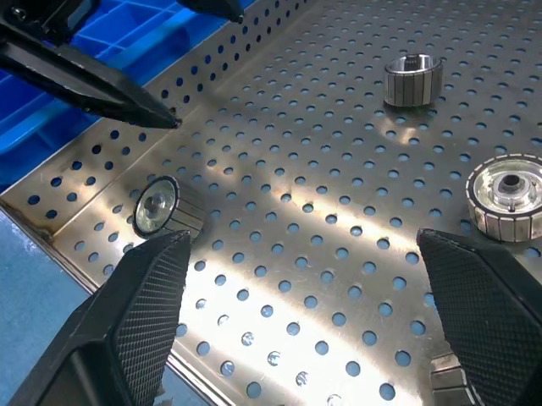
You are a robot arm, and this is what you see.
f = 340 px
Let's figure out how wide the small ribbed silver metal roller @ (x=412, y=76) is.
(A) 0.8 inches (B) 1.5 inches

(B)

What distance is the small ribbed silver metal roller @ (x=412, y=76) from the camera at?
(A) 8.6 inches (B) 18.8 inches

(A)

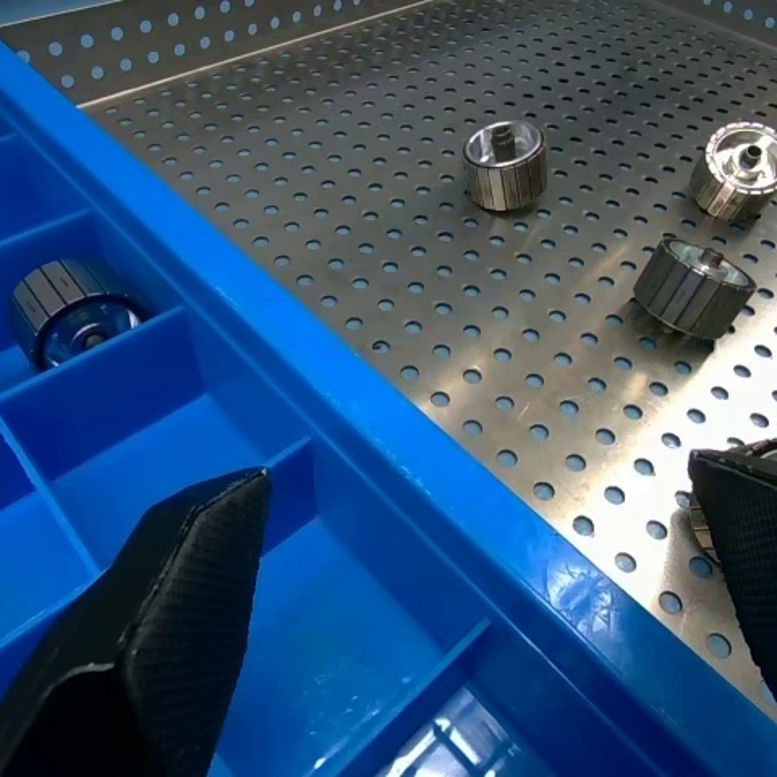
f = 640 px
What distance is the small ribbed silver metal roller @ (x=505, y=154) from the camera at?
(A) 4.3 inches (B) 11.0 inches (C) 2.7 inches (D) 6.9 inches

(B)

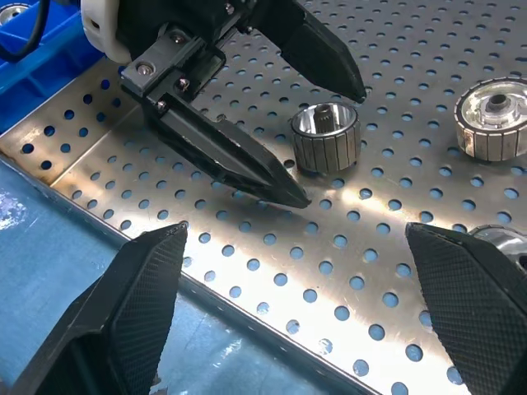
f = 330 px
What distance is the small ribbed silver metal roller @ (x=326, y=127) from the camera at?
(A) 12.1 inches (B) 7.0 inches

(B)

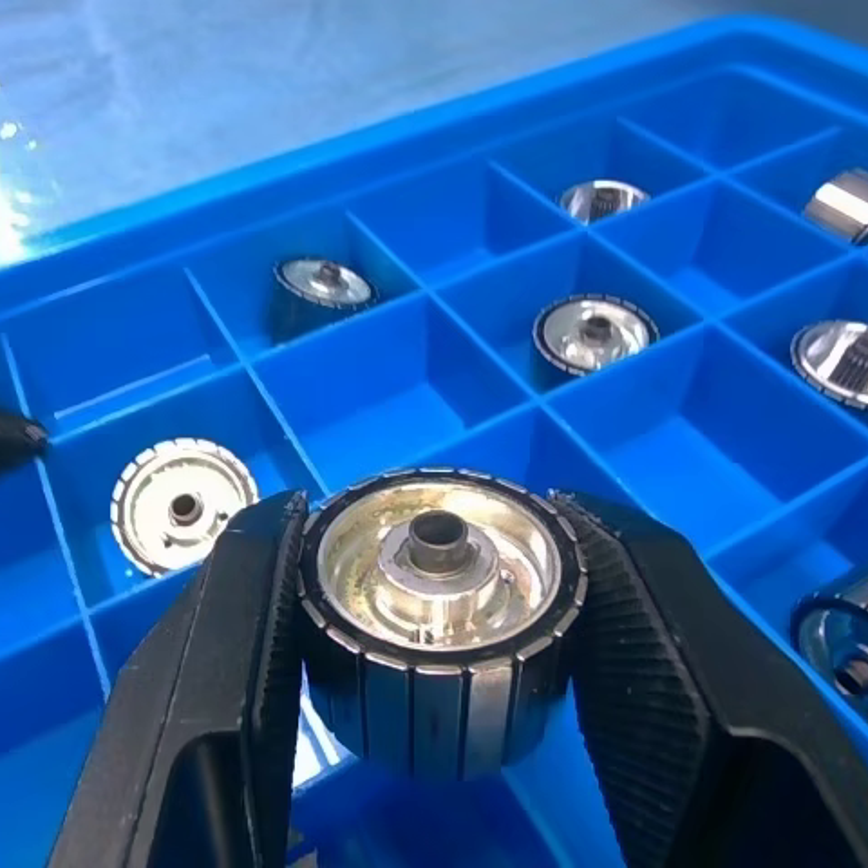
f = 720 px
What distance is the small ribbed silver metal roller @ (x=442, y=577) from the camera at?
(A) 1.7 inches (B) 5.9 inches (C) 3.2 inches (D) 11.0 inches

(C)

